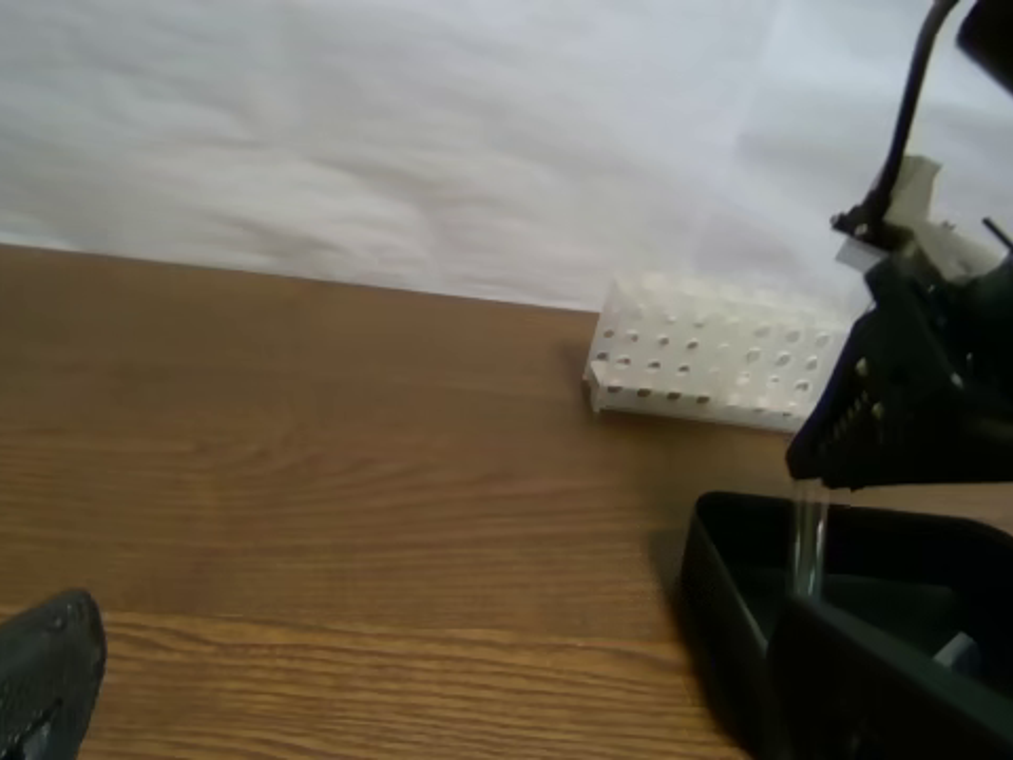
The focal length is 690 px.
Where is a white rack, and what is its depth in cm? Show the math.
Pixel: (712, 362)
Edge pixels: (708, 421), (725, 281)
Span in the image = √((725 − 708)² + (421 − 281)²) = 141 px
Actual span ≈ 10.2 cm
Depth = focal length × actual span / span in the image = 690 × 10.2 / 141 = 49.9 cm
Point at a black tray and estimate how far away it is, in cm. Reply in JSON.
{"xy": [724, 598], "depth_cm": 30.6}
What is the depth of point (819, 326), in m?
0.466
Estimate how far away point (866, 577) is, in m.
0.377
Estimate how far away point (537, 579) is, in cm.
34.7
